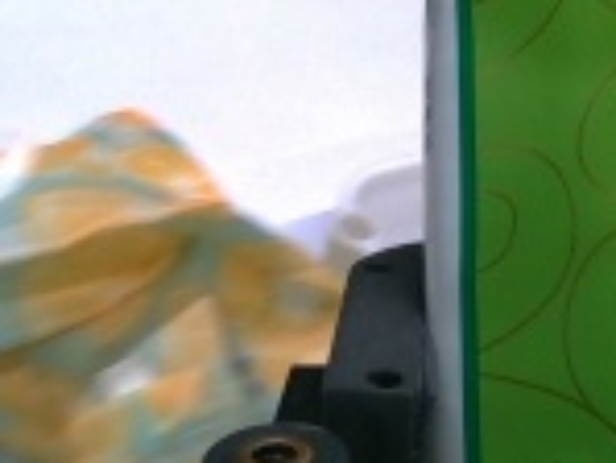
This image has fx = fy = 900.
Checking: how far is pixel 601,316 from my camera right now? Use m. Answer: around 0.077 meters
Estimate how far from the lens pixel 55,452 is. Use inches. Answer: around 9.1 inches
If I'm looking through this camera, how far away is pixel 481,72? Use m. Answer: around 0.087 meters
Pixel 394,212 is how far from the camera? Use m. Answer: around 0.329 meters
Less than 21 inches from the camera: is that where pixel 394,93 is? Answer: yes
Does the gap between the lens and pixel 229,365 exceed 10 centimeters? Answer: yes
